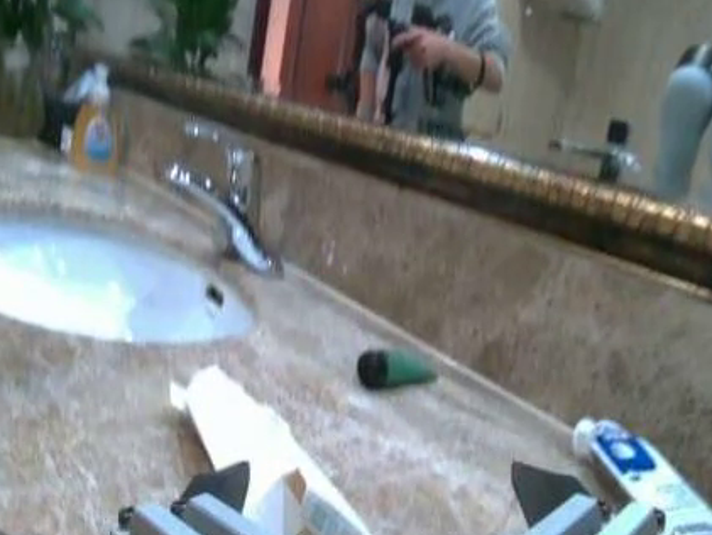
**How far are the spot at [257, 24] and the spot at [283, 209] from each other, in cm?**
It's about 124 centimeters.

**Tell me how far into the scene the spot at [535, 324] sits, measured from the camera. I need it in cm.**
The camera is 56 centimeters from the spot at [535, 324].

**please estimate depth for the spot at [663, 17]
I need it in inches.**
104 inches, roughly.

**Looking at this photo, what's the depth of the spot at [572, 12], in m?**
Maybe 2.60 meters.

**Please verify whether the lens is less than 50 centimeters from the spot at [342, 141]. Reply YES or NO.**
NO.

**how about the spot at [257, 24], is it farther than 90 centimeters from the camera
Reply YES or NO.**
YES.

